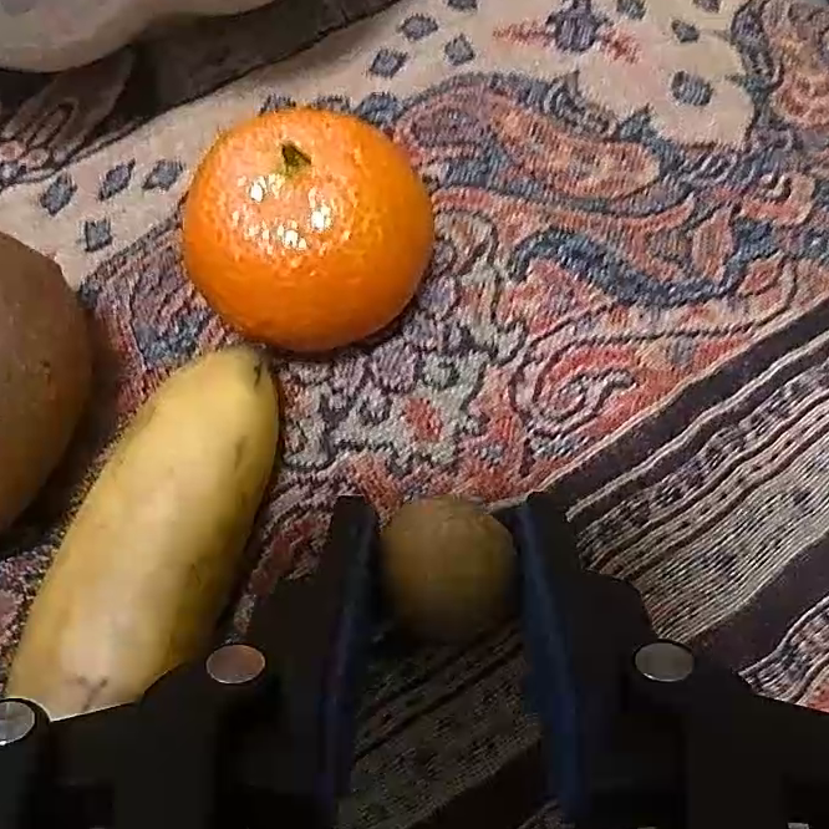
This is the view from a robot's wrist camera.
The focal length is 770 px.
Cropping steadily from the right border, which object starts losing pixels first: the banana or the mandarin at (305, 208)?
the mandarin
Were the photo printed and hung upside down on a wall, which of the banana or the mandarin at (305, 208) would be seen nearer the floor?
the mandarin
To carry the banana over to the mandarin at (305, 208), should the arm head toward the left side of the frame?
no
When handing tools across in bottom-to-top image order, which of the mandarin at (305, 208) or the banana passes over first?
the banana
